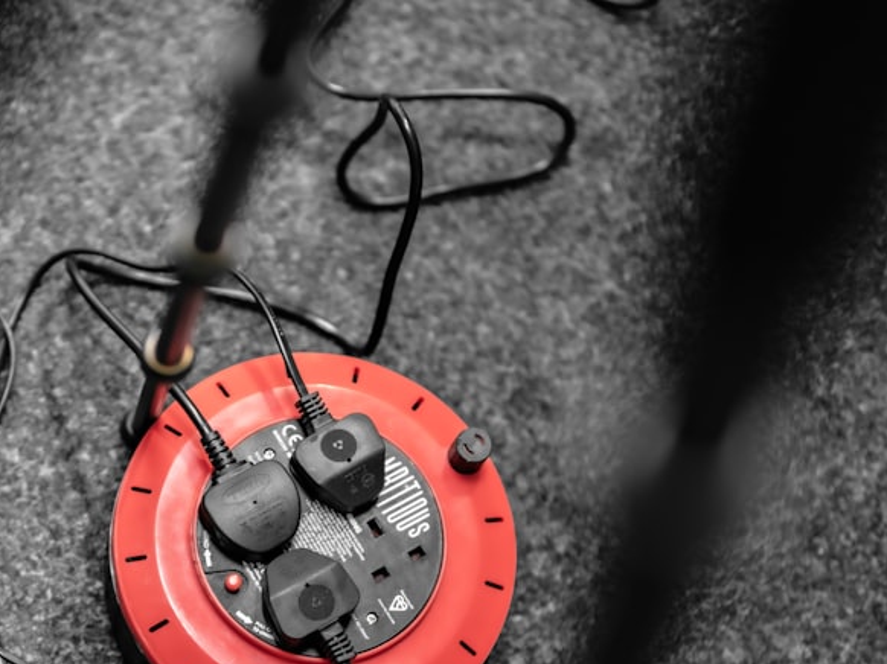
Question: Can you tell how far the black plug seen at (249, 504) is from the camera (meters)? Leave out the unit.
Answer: 1.155

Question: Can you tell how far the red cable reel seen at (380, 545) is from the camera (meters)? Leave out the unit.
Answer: 1.179

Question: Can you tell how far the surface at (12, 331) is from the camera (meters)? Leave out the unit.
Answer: 1.276

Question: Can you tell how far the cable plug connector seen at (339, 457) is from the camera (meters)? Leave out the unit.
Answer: 1.165

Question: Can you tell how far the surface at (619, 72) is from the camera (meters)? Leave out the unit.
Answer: 1.379

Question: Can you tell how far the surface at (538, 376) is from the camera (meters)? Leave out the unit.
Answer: 1.308

